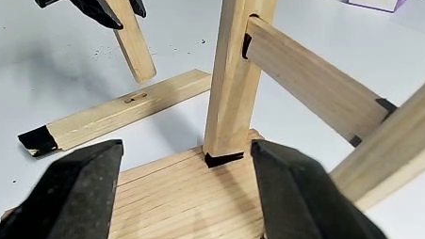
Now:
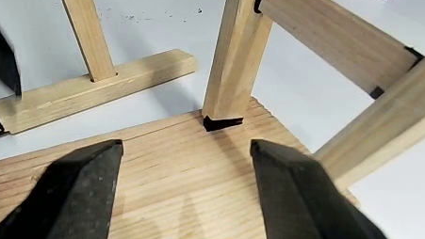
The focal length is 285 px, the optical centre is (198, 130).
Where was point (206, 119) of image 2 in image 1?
[207, 155]
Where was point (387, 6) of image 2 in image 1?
[393, 19]
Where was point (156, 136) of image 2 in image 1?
[161, 176]
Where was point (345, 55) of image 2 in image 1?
[324, 104]
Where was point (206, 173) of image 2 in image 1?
[208, 212]
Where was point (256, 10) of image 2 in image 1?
[245, 57]
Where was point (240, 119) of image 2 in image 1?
[241, 154]
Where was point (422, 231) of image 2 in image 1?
out of view
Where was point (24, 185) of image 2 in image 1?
hidden
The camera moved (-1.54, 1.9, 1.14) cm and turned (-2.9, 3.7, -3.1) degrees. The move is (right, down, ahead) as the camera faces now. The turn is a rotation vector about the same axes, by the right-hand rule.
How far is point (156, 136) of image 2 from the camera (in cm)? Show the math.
Same point in image 1: (161, 176)
Lens distortion: small
Corrected for the turn = (161, 176) rotated by (2.9, -3.7, 3.1) degrees = (140, 159)
Shift in y = 159 - 136 = 23 px
Pixels from centre = 159 - 130 = 29 px
Depth = (focal length * move down - pixels from centre * move ahead) / shift = (285 * 1.9 - 29 * 1.14) / 23 = (541.5 - 33.06) / 23 = 508.44 / 23 = 22.1 cm
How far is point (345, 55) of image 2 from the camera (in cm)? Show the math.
Same point in image 1: (324, 104)
Lens distortion: small
Corrected for the turn = (324, 104) rotated by (2.9, -3.7, 3.1) degrees = (305, 96)
Shift in y = 96 - 55 = 41 px
Pixels from centre = 96 - 130 = -34 px
Depth = (focal length * move down - pixels from centre * move ahead) / shift = (285 * 1.9 - (-34) * 1.14) / 41 = (541.5 - (-38.76)) / 41 = 580.26 / 41 = 14.2 cm
